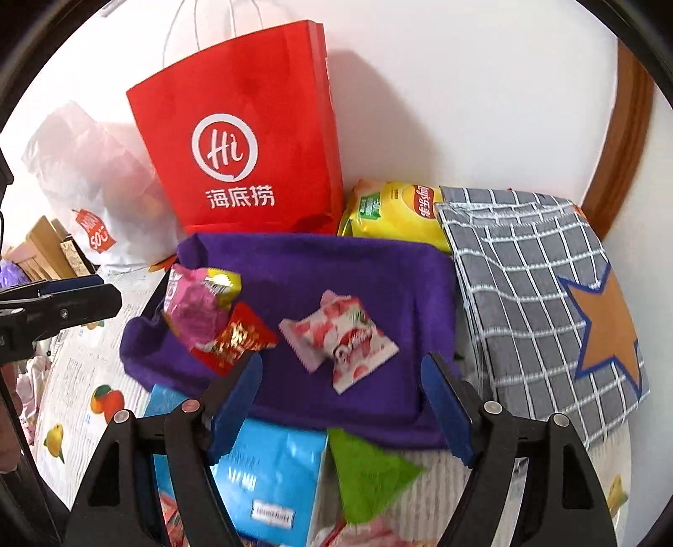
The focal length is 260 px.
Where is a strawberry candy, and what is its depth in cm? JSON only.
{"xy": [340, 338], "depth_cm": 21.4}
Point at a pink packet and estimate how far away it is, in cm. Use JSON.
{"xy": [198, 309], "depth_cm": 22.2}
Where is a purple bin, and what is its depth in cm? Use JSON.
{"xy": [345, 269], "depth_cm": 29.9}
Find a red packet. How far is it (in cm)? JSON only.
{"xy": [236, 338], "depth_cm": 22.0}
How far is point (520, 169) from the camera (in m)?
0.306
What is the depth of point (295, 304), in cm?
27.8
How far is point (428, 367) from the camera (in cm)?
10.4
